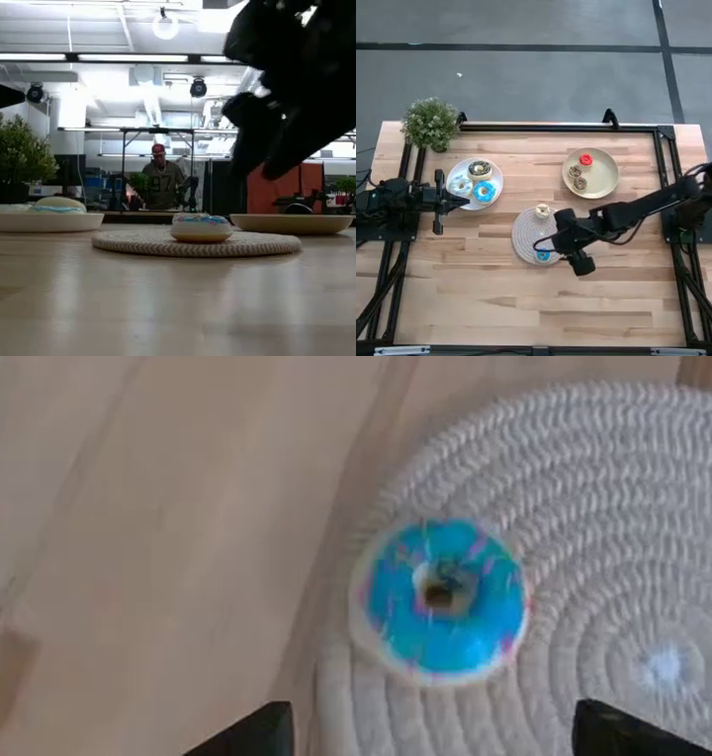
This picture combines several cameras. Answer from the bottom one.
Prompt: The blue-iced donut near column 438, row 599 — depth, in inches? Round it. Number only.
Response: 6

